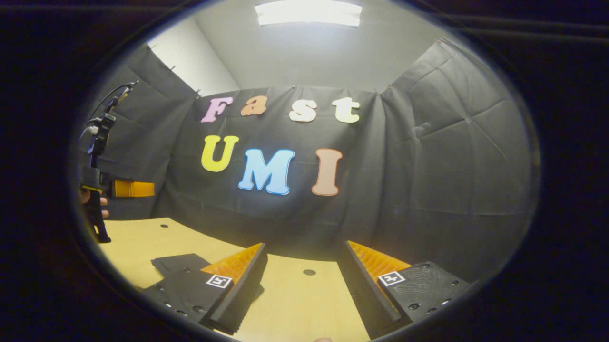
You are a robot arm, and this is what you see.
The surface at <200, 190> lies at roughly 40.9 inches from the camera.
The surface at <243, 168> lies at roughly 39.4 inches from the camera.
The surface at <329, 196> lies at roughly 35.4 inches from the camera.
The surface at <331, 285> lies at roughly 19.4 inches from the camera.
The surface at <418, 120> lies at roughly 21.6 inches from the camera.
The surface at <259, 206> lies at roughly 37.1 inches from the camera.
